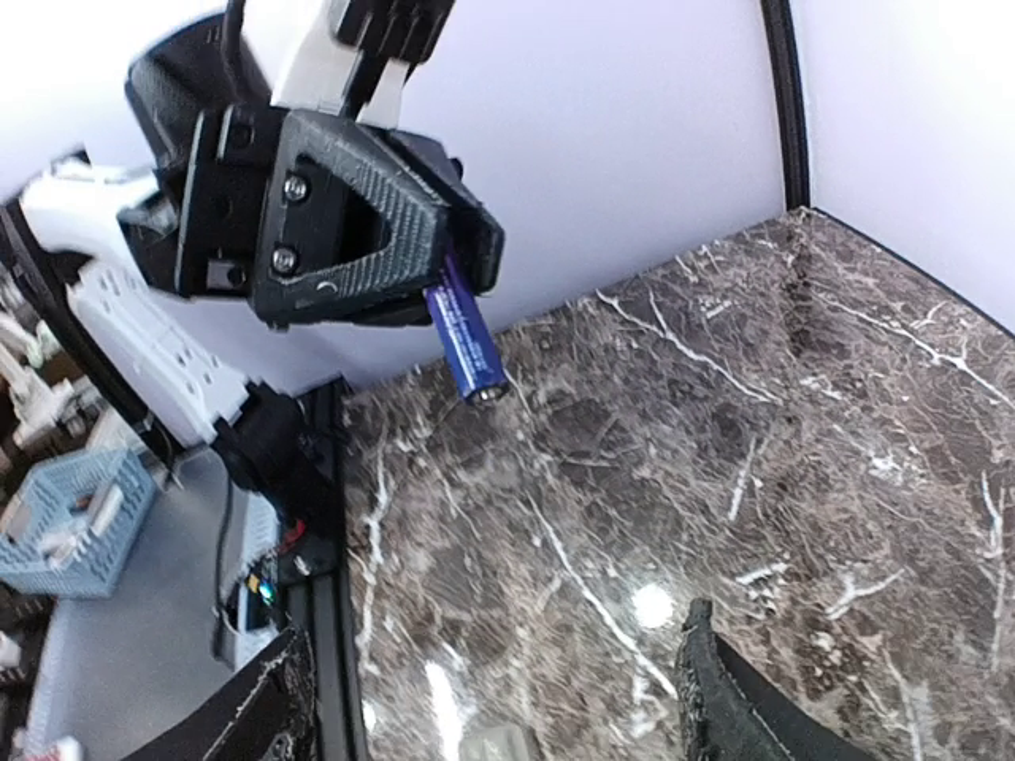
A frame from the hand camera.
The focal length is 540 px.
Lengthwise, the blue-purple battery comes in at around 2.9 cm.
The estimated depth of the blue-purple battery from the camera is 10.9 cm.
